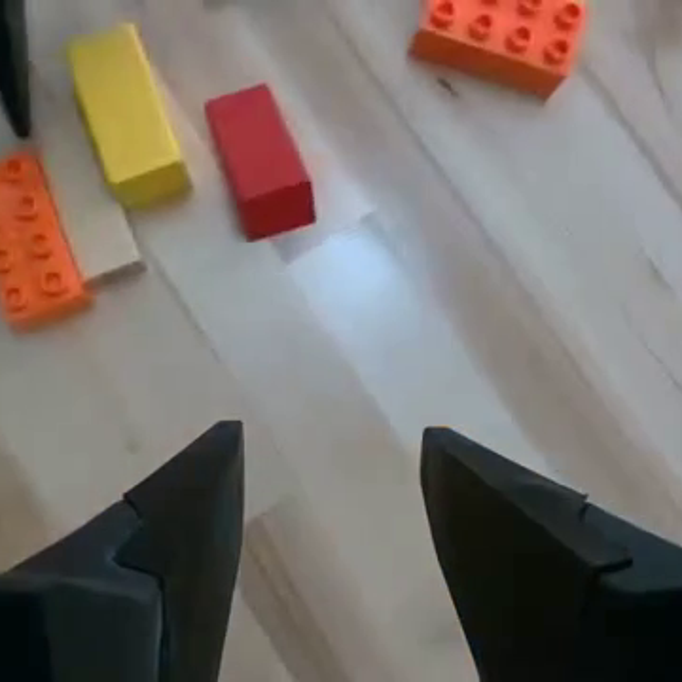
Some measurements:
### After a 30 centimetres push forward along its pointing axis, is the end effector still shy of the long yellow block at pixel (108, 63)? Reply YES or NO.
NO.

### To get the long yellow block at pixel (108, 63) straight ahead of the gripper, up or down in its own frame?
Move up.

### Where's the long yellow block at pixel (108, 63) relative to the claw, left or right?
Left, as far as I can tell.

